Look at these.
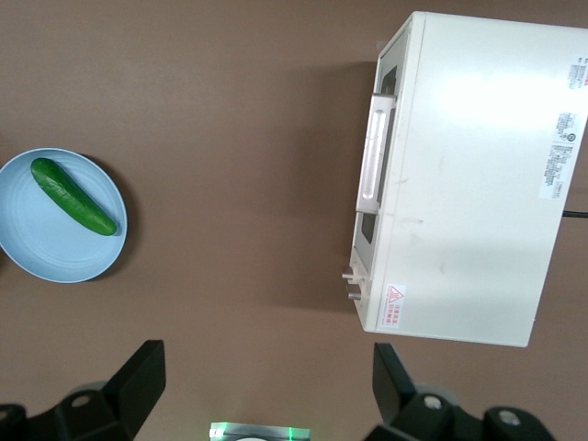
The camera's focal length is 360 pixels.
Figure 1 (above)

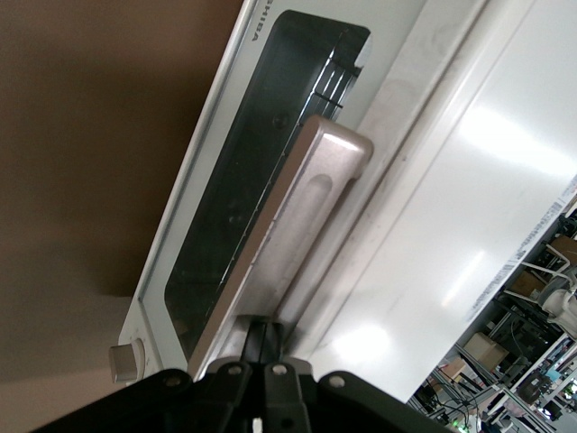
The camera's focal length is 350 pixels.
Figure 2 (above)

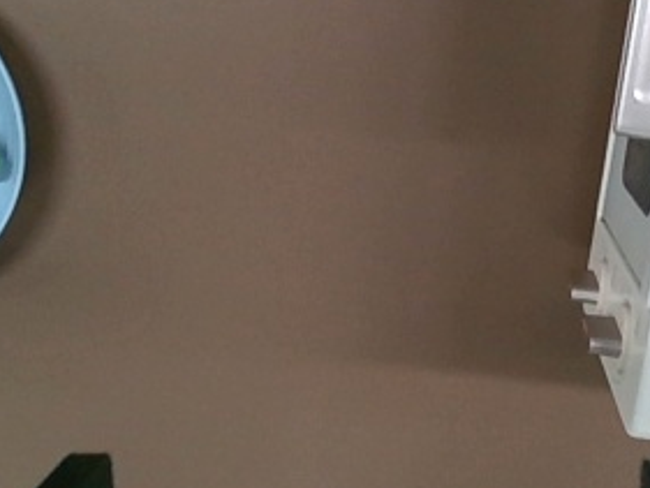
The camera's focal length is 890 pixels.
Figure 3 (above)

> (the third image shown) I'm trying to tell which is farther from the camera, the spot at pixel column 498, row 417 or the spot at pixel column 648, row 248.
the spot at pixel column 498, row 417
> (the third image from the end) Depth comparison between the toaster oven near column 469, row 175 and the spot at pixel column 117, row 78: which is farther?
the spot at pixel column 117, row 78
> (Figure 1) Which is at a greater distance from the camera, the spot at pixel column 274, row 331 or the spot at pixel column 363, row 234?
the spot at pixel column 274, row 331
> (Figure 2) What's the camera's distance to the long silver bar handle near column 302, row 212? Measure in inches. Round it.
approx. 5 in
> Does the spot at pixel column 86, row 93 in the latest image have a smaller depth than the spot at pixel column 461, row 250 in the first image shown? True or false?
false
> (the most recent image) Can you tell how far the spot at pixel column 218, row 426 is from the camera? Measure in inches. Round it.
approx. 27 in
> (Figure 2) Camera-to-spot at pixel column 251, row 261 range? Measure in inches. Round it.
approx. 5 in
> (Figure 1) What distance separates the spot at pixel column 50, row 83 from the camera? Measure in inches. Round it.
approx. 22 in
